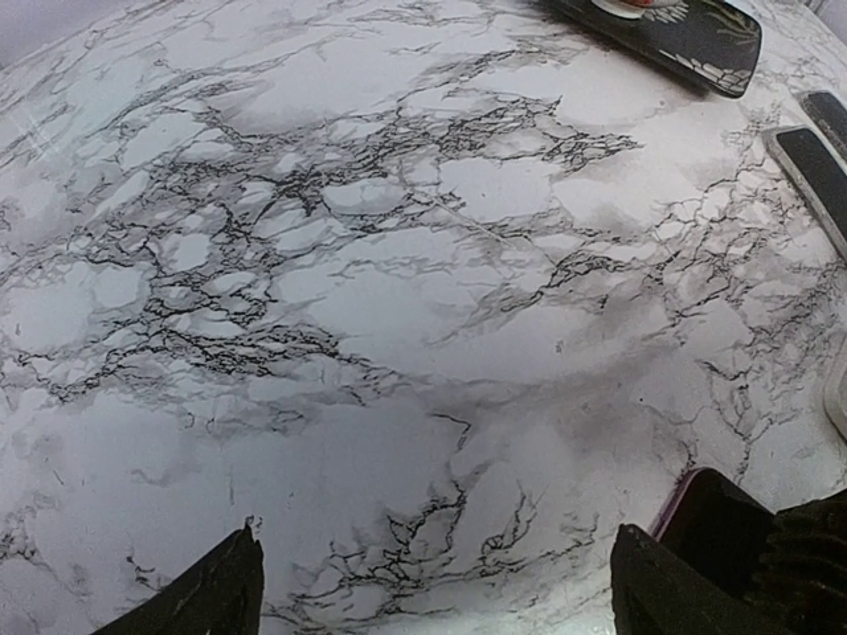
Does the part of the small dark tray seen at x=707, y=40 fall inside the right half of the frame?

yes

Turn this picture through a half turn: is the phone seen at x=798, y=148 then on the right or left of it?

left

